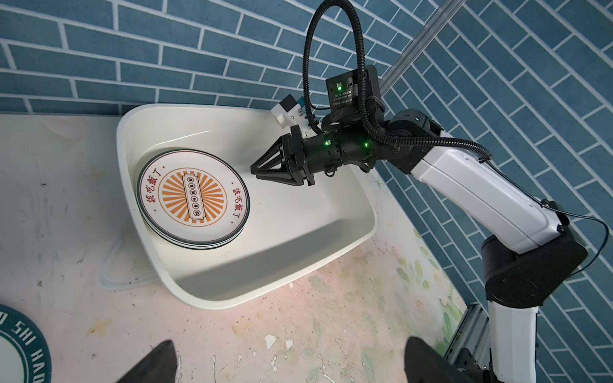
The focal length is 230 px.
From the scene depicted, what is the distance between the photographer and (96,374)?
231mm

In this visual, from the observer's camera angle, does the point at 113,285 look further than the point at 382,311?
No

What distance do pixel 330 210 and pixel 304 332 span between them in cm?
28.3

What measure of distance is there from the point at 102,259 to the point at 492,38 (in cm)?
96.8

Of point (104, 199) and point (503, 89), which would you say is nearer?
point (104, 199)

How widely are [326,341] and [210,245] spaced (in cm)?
26.3

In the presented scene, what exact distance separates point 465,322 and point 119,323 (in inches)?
33.08

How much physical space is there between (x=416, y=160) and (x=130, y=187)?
0.38 meters

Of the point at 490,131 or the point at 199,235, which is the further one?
the point at 490,131

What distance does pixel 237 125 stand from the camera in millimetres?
495

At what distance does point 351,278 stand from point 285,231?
18.6cm

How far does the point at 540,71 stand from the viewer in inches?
24.97

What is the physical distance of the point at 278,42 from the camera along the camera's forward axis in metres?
0.52

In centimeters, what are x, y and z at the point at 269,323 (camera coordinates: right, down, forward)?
(-6.3, 20.7, 36.8)

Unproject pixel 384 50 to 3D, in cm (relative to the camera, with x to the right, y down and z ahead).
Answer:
(22.6, -38.1, 74.6)

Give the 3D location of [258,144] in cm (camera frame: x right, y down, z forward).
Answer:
(-11.7, -10.0, 56.0)

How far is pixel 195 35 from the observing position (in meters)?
0.42

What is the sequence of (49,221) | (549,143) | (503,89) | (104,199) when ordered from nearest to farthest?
1. (49,221)
2. (104,199)
3. (549,143)
4. (503,89)

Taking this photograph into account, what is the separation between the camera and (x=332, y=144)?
1.208ft

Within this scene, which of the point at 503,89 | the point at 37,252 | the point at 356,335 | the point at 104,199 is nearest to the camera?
the point at 37,252

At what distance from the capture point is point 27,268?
9.78 inches

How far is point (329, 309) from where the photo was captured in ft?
1.47

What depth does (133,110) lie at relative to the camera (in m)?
0.34
